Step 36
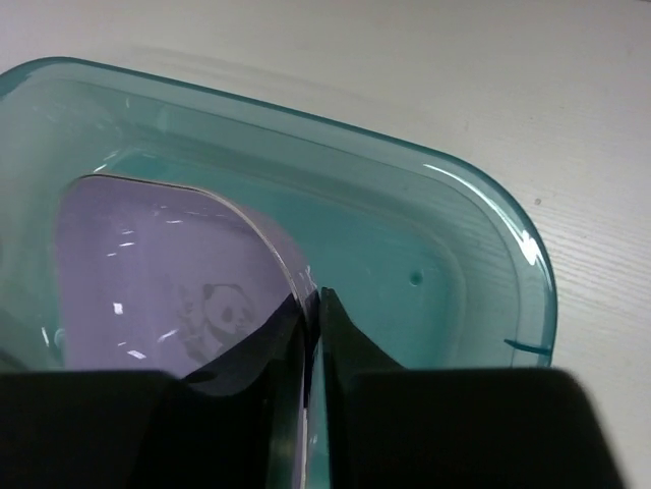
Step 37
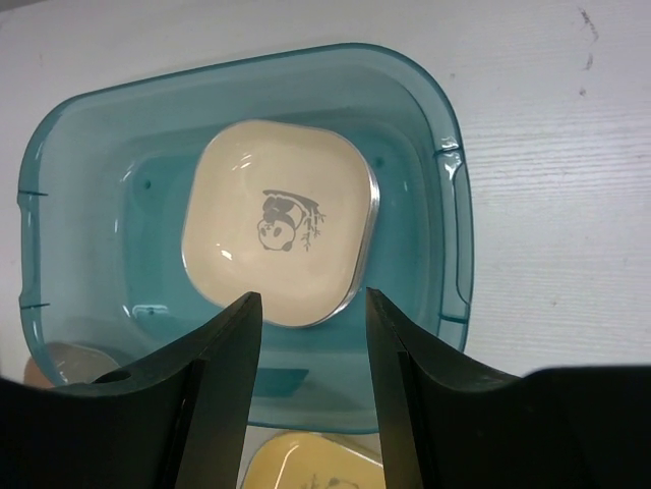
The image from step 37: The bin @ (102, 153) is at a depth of three hundred seventy-two millimetres.
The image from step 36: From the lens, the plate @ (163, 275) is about one hundred ninety-two millimetres away.
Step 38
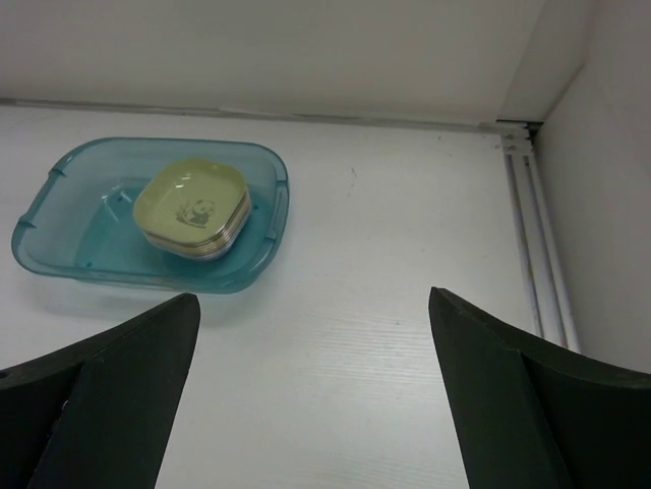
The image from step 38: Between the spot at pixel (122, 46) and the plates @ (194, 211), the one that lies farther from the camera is the spot at pixel (122, 46).
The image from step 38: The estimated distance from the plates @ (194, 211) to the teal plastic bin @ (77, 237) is two hundred four millimetres.
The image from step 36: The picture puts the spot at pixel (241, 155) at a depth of two hundred ninety-five millimetres.
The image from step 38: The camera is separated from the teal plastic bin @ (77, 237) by six hundred thirty-one millimetres.
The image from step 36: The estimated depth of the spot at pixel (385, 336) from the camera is two hundred seventy-two millimetres.
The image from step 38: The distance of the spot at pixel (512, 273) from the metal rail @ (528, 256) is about forty-nine millimetres.
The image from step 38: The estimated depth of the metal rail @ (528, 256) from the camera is six hundred two millimetres.
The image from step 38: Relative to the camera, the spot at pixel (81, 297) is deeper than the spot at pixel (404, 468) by one hundred twenty-six millimetres.
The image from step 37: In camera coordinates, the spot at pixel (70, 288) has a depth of three hundred seventy-two millimetres.
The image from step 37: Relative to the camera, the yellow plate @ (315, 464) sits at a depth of three hundred forty-five millimetres.
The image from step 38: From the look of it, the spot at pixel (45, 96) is eight hundred thirty-one millimetres from the camera.
